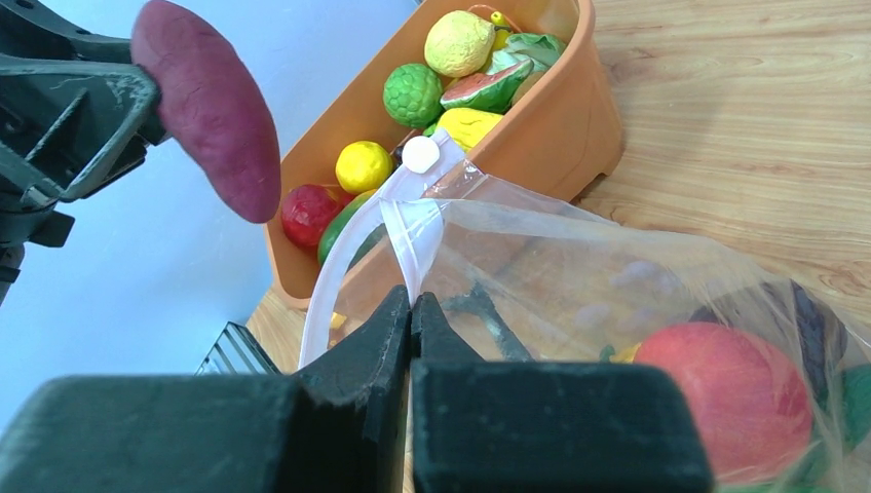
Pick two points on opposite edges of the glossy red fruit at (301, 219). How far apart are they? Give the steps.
Physical span ~ 7.7 cm
Opposite edges: (288, 237), (327, 187)
Apparent span = sqrt((327 - 288)**2 + (237 - 187)**2) = 63 px
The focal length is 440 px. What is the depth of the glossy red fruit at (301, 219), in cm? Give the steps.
Depth = focal length * physical span / apparent span = 440 * 7.7 / 63 = 53.8 cm
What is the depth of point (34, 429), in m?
0.031
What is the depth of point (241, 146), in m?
0.210
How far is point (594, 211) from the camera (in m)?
0.451
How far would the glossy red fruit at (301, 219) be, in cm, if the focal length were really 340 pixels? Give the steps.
Depth = focal length * physical span / apparent span = 340 * 7.7 / 63 = 41.6 cm
